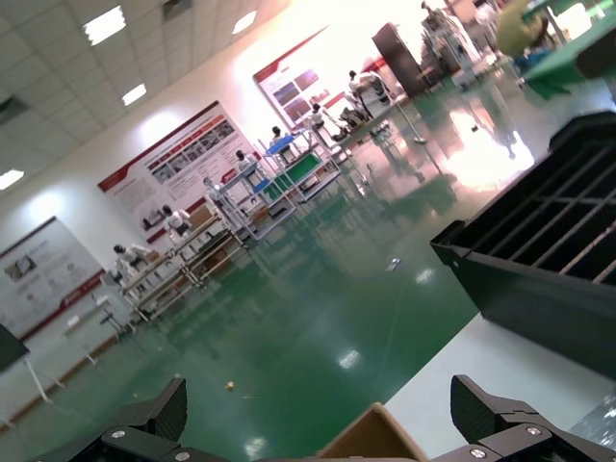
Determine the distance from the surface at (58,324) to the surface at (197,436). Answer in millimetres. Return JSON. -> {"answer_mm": 4883}
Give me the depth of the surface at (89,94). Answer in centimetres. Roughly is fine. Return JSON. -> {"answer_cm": 534}
